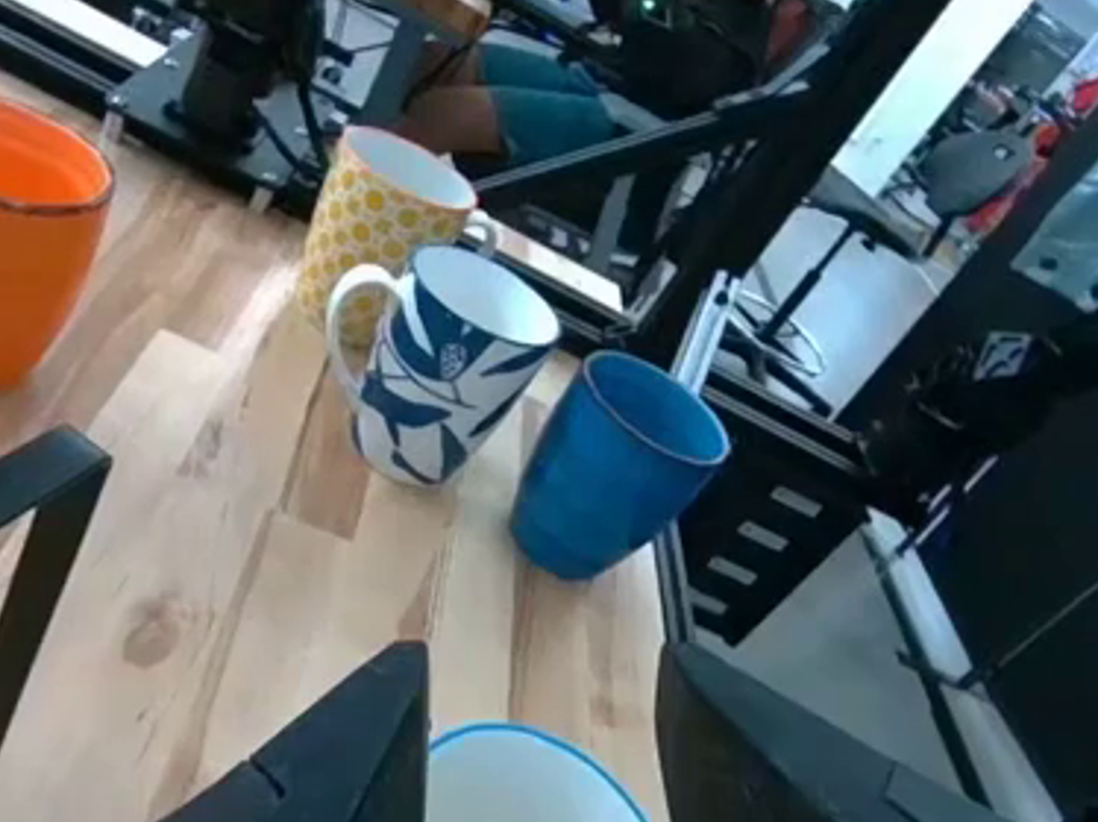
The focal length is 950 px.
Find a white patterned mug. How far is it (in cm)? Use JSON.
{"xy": [474, 327], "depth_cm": 44.9}
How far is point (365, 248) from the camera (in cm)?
54.6
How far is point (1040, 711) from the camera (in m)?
2.278
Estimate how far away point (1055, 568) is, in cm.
237.3
